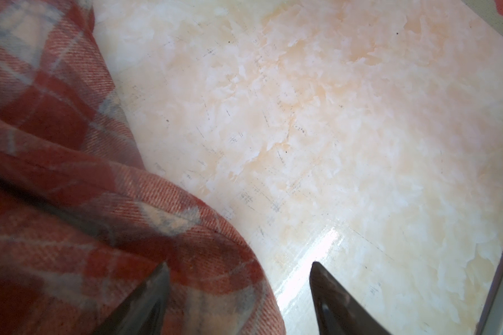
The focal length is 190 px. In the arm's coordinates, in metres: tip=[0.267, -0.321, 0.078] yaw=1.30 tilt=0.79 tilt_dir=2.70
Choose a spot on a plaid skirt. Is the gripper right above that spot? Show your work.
Plaid skirt: pixel (76, 203)
Going straight down, the gripper lands at: (234, 262)
Error right in the image ≈ -0.091 m
Error up in the image ≈ 0.032 m
Image right, in the arm's axes = (cos(yaw), sin(yaw)) = (cos(1.30), sin(1.30)) = (0.267, 0.964)
Image up, in the arm's axes = (-sin(yaw), cos(yaw)) = (-0.964, 0.267)
Move = error right · image right + error up · image up = -0.091 · (0.267, 0.964) + 0.032 · (-0.964, 0.267) = (-0.055, -0.079) m
Goal = tip + move = (0.267, -0.321) + (-0.055, -0.079) = (0.212, -0.400) m
Length of the move = √((-0.055)² + (-0.079)²) = 0.096 m
Lined up (within 0.02 m)? 0.096 ≥ 0.02, so no
